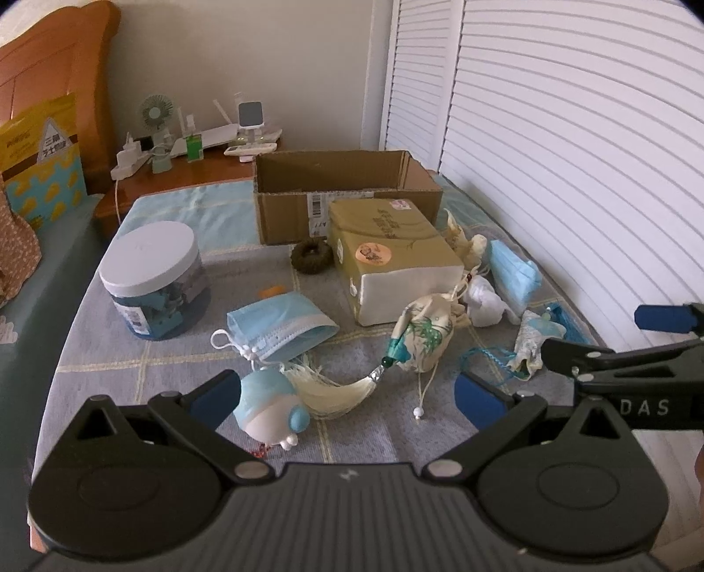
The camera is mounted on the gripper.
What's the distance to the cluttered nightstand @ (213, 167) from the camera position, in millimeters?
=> The camera is 718 millimeters from the cluttered nightstand @ (213, 167).
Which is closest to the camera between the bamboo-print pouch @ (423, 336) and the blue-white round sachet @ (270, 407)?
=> It's the blue-white round sachet.
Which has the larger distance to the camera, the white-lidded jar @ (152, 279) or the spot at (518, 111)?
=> The more distant is the spot at (518, 111).
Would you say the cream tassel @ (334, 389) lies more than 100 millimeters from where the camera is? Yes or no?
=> Yes.
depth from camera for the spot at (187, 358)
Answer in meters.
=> 0.255 meters or so.
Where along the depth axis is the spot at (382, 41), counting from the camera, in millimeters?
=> Around 795 millimeters.
